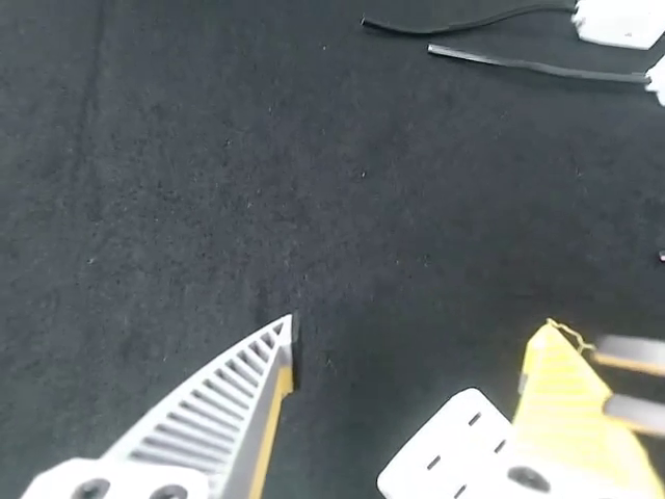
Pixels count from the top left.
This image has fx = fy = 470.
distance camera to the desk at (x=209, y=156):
0.234m
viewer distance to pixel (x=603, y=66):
0.292m
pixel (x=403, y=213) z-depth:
0.231m
